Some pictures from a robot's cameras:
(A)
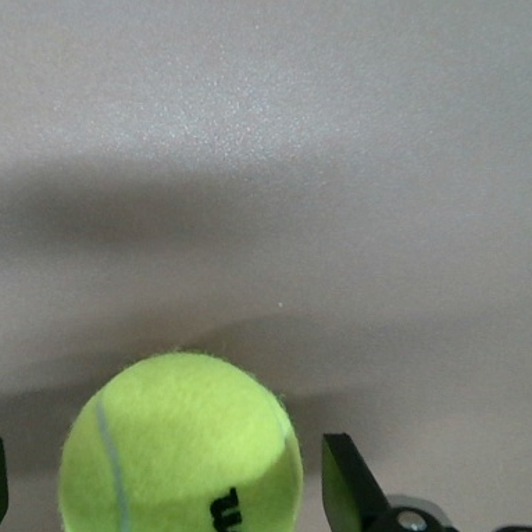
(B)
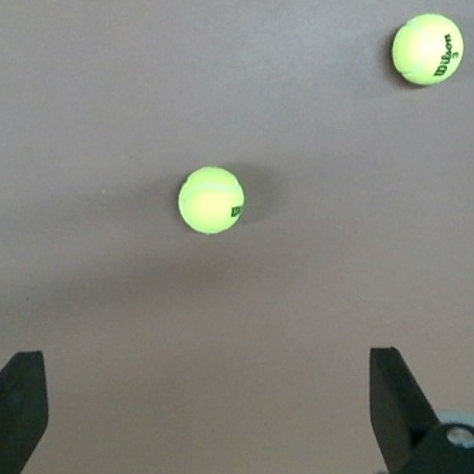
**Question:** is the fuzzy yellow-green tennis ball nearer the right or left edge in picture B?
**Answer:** Right

